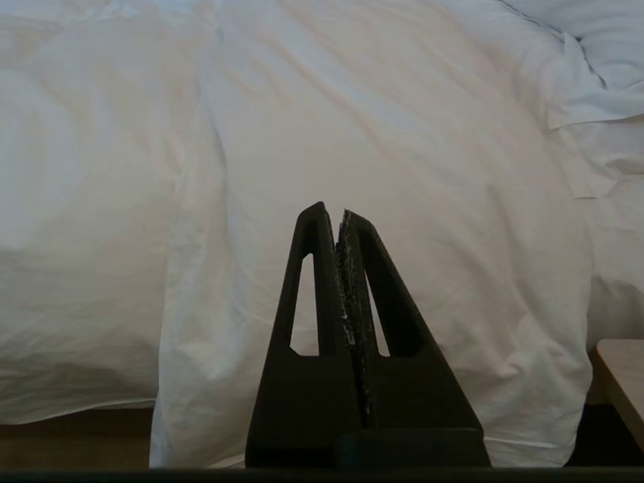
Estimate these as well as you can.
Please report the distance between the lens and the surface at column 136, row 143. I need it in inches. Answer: about 15 in
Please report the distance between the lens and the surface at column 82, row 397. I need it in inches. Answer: about 16 in
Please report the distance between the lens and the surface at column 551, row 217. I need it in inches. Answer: about 15 in
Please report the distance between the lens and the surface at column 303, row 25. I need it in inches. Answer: about 20 in
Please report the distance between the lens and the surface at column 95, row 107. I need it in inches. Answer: about 16 in
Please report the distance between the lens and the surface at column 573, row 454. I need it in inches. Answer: about 17 in
